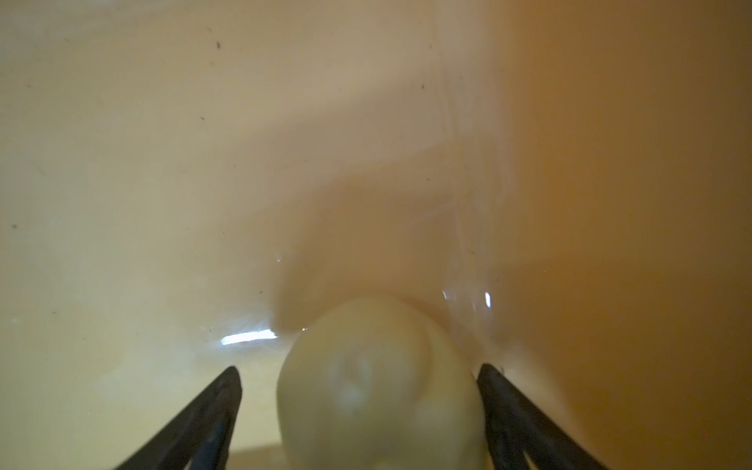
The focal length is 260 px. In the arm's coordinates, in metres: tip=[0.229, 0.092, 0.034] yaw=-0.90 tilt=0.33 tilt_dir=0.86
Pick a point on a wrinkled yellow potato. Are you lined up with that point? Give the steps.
Wrinkled yellow potato: at (380, 405)
Going straight down, the gripper lands at: (362, 381)
Error right in the image ≈ 0.006 m
Error up in the image ≈ 0.006 m (as if seen from straight overhead; perspective puts the point's pixel below the landing spot)
Image right, in the arm's axes = (cos(yaw), sin(yaw)) = (cos(-0.90), sin(-0.90)) = (0.622, -0.783)
Image up, in the arm's axes = (-sin(yaw), cos(yaw)) = (0.783, 0.622)
Move = error right · image right + error up · image up = 0.006 · (0.622, -0.783) + 0.006 · (0.783, 0.622) = (0.008, -0.001) m
New position = tip + move = (0.229, 0.092) + (0.008, -0.001) = (0.237, 0.091) m
Length of the move = √(0.008² + (-0.001)²) = 0.008 m
Lined up (within 0.02 m)? 0.008 < 0.02, so yes
